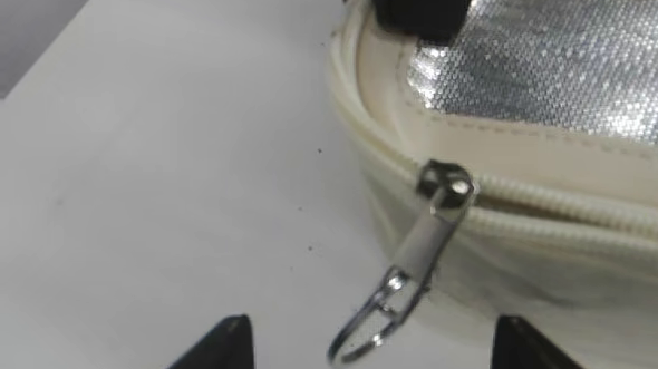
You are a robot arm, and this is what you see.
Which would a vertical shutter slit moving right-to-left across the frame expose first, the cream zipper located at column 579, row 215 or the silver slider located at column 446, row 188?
the cream zipper
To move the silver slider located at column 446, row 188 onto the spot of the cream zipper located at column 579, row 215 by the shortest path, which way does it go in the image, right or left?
right
